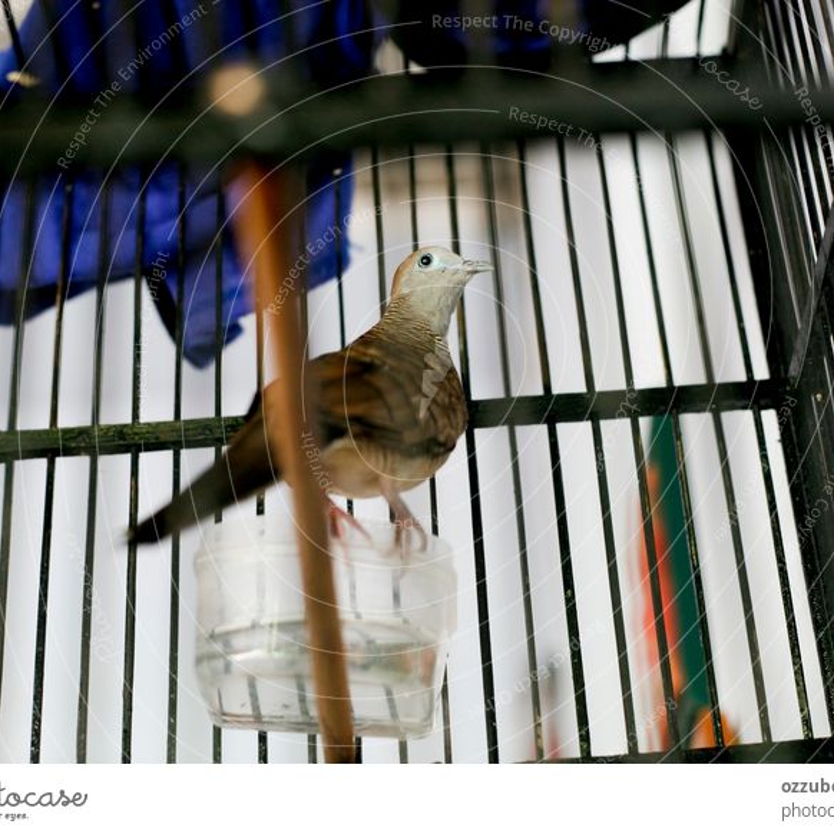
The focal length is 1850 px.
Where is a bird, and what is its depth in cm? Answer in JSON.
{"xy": [358, 413], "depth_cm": 67.6}
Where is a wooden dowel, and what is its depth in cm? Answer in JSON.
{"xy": [293, 427], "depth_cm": 66.2}
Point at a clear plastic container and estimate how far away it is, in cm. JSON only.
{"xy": [275, 629], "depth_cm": 61.2}
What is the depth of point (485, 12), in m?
0.772
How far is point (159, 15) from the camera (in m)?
0.751
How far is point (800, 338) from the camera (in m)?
0.742
